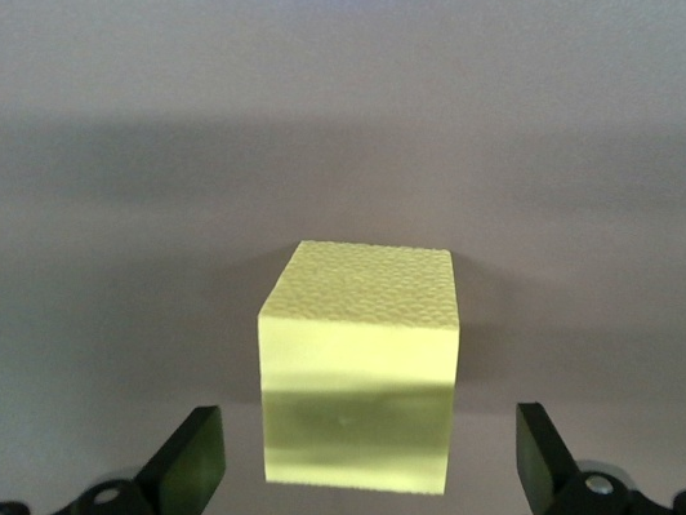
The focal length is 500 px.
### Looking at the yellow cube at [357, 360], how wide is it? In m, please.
Maybe 0.054 m.

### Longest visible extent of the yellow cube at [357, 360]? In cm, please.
Around 8.0 cm long.

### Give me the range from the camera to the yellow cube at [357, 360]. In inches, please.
About 5.2 in from the camera.

